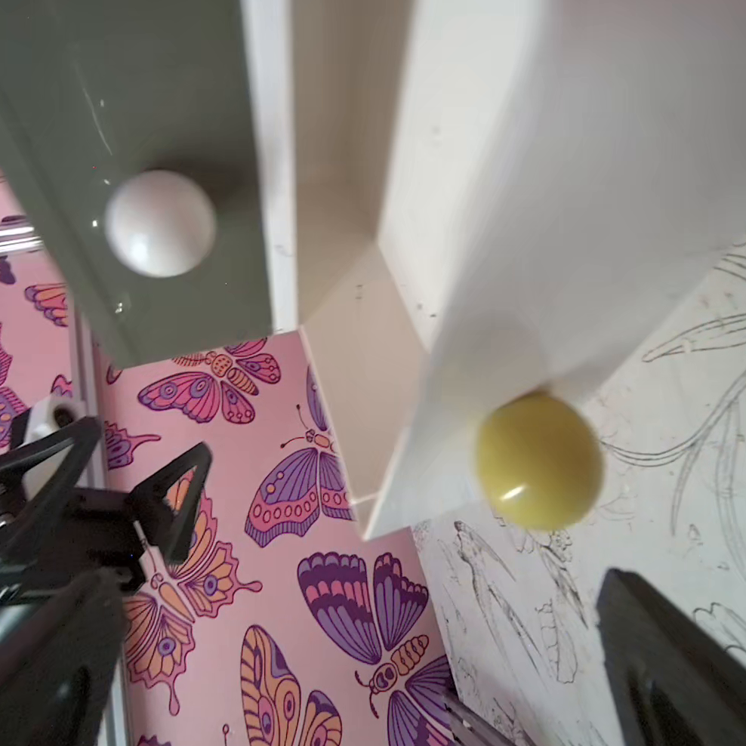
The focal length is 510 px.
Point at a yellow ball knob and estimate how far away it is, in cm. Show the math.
Position in the image: (538, 458)
Edges: (484, 497), (594, 431)
Apparent span = sqrt((594 - 484)^2 + (497 - 431)^2) = 128 px
Real span: about 2.7 cm
Depth = focal length * real span / apparent span = 510 * 2.7 / 128 = 10.8 cm
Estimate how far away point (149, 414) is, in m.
0.74
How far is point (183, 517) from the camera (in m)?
0.36
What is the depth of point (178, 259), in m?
0.15
